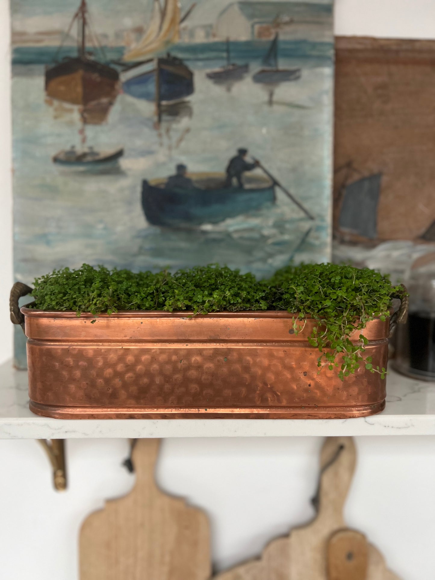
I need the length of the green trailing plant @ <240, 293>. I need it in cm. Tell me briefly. 35.4 cm, roughly.
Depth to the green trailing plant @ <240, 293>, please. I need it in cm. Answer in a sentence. The green trailing plant @ <240, 293> sits about 53.9 cm away.
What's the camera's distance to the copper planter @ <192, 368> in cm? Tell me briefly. Somewhere near 53.3 cm.
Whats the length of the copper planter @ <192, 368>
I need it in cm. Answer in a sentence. It comes to about 35.1 cm.
